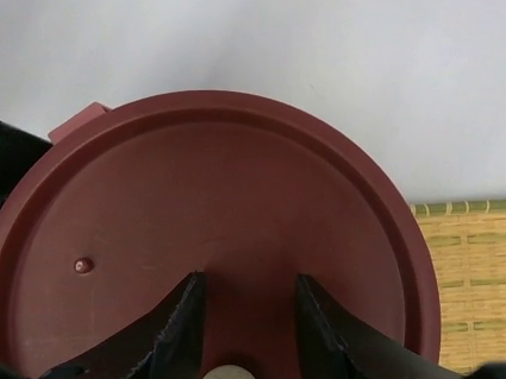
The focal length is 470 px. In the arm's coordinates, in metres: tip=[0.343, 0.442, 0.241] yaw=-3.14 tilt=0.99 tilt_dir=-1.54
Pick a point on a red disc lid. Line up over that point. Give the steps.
Red disc lid: pixel (231, 185)
Spot straight below the gripper: (248, 284)
Offset right in the image ~ -0.005 m
Offset up in the image ~ 0.033 m
Image right, in the arm's axes = (cos(yaw), sin(yaw)) = (cos(-3.14), sin(-3.14)) = (-1.000, -0.002)
Image up, in the arm's axes = (-sin(yaw), cos(yaw)) = (0.002, -1.000)
Move = offset right * image right + offset up * image up = -0.005 * (-1.000, -0.002) + 0.033 * (0.002, -1.000) = (0.005, -0.033) m
New position = tip + move = (0.343, 0.442) + (0.005, -0.033) = (0.348, 0.409) m
Distance to move = sqrt(0.005**2 + (-0.033)**2) = 0.033 m
Lined up already (within 0.02 m)? 0.033 >= 0.02, so no
